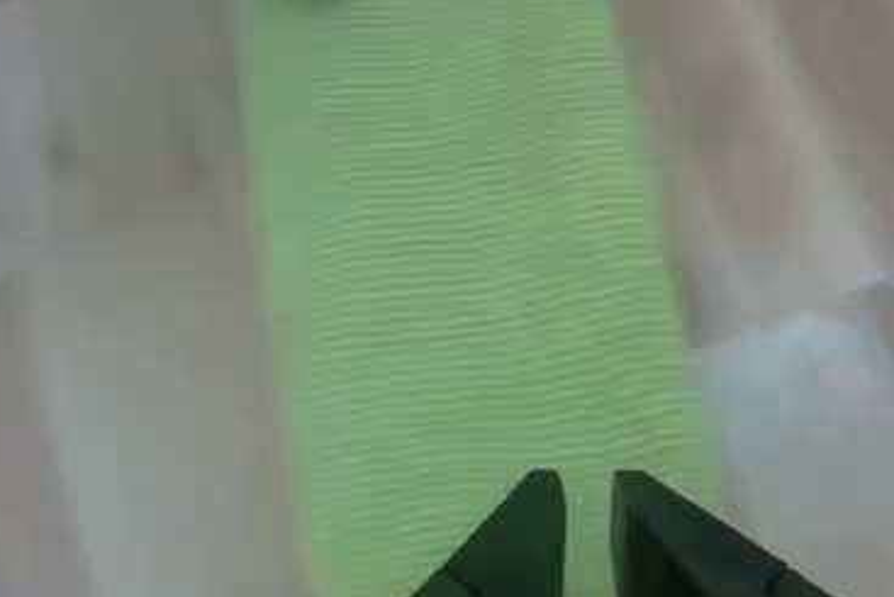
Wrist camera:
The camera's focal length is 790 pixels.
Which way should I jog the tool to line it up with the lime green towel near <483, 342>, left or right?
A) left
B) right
A) left
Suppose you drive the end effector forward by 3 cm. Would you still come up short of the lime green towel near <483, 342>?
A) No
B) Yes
B) Yes
